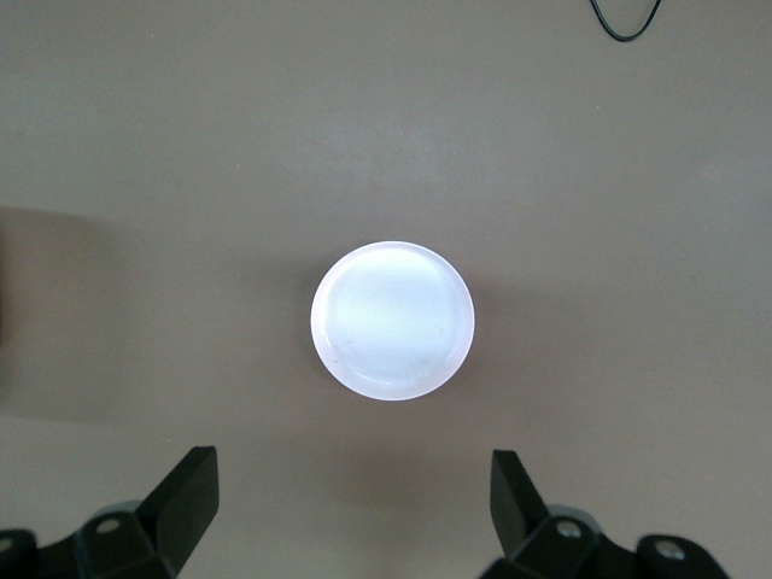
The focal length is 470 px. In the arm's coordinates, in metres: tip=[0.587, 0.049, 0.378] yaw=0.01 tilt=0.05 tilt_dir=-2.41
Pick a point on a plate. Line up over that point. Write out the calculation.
Plate: at (392, 310)
Going straight down, the gripper lands at: (387, 295)
Offset right in the image: about 0.006 m
Offset up in the image: about -0.018 m
Image right, in the arm's axes = (cos(yaw), sin(yaw)) = (cos(0.01), sin(0.01)) = (1.000, 0.010)
Image up, in the arm's axes = (-sin(yaw), cos(yaw)) = (-0.010, 1.000)
Move = offset right * image right + offset up * image up = 0.006 * (1.000, 0.010) + (-0.018) * (-0.010, 1.000) = (0.006, -0.018) m
New position = tip + move = (0.587, 0.049) + (0.006, -0.018) = (0.593, 0.031) m
Length of the move = sqrt(0.006^2 + (-0.018)^2) = 0.019 m
Lined up to begin with (within 0.02 m)? 0.019 < 0.02, so yes
